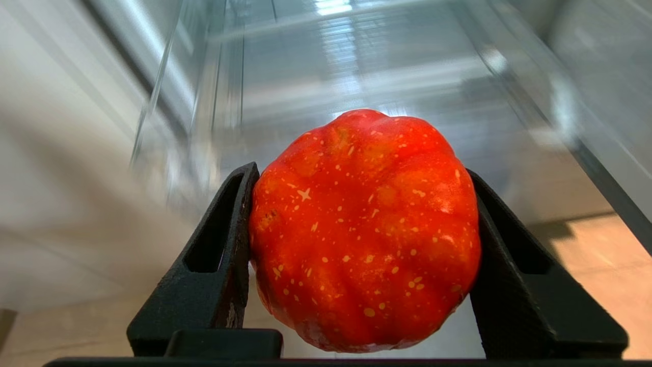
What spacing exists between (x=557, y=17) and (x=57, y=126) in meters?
0.719

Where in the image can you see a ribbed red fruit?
[364, 231]

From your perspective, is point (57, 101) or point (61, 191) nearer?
point (57, 101)

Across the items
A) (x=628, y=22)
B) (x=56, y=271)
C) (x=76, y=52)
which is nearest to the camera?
(x=628, y=22)

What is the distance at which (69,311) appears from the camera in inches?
48.02

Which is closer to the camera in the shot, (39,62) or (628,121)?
(628,121)

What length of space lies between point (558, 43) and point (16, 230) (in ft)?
3.569

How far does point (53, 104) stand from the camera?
49.6 cm

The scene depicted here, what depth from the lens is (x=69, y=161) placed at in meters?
0.603

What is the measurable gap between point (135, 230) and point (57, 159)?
28.4cm

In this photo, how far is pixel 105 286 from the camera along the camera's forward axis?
3.568 feet

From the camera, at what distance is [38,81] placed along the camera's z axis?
0.463m

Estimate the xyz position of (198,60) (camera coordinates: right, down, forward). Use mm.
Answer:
(-179, -167, 464)

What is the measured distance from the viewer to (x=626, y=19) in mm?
301

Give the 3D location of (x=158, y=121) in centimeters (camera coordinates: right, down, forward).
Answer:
(-17.6, -6.2, 34.5)

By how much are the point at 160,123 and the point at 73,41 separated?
0.642 ft

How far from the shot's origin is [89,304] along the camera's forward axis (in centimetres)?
120.5

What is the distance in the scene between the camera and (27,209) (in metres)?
0.703
